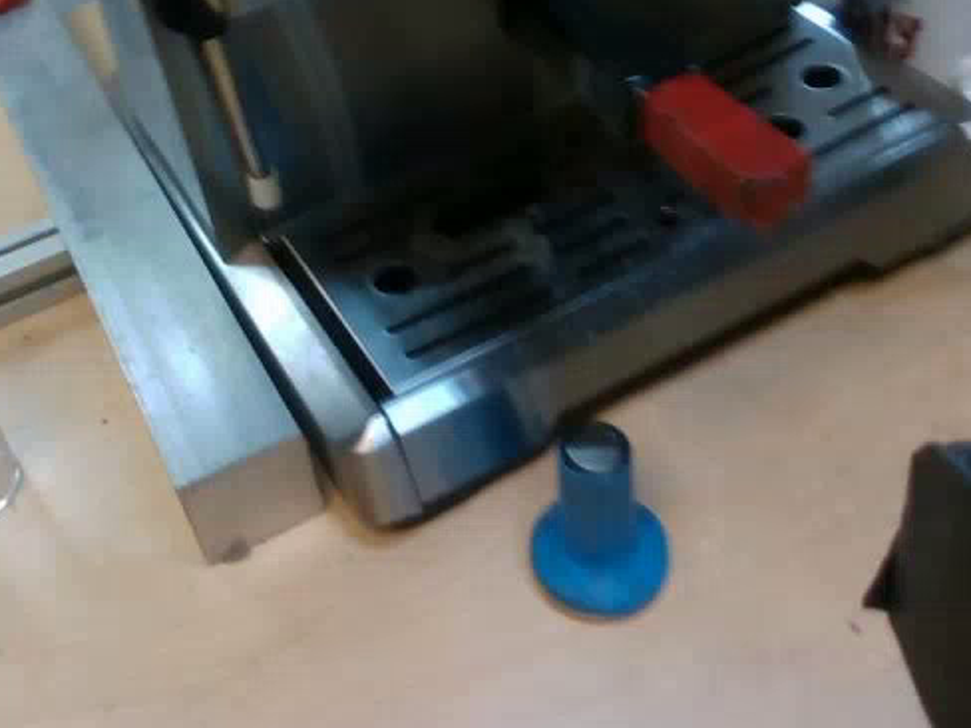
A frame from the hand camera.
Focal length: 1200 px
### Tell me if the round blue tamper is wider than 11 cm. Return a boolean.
false

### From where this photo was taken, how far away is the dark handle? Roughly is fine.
It's 35 cm away.

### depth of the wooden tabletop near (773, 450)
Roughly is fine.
Close to 48 cm.

